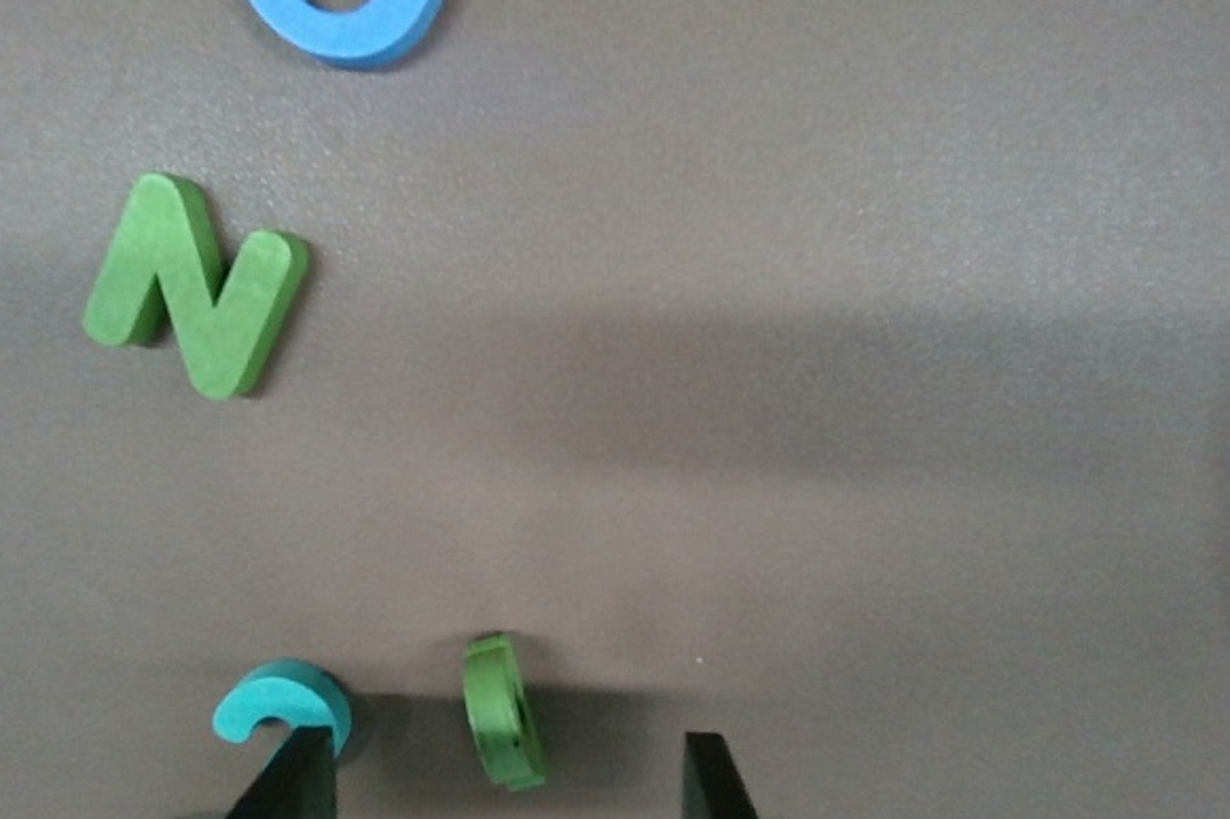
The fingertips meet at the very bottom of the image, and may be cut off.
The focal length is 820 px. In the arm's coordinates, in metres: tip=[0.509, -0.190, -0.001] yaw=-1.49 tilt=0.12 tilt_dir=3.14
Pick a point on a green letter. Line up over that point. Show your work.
Green letter: at (504, 710)
Where the gripper would land: (507, 789)
Error right in the picture ~ 0.002 m
Error up in the picture ~ 0.026 m
Picture right, in the arm's axes = (cos(yaw), sin(yaw)) = (cos(-1.49), sin(-1.49)) = (0.081, -0.997)
Picture up, in the arm's axes = (-sin(yaw), cos(yaw)) = (0.997, 0.081)
Move = error right * picture right + error up * picture up = 0.002 * (0.081, -0.997) + 0.026 * (0.997, 0.081) = (0.026, 0.000) m
New position = tip + move = (0.509, -0.190) + (0.026, 0.000) = (0.535, -0.190) m
Distance to move = sqrt(0.026**2 + 0.000**2) = 0.026 m
Already lined up (within 0.02 m)? 0.026 >= 0.02, so no
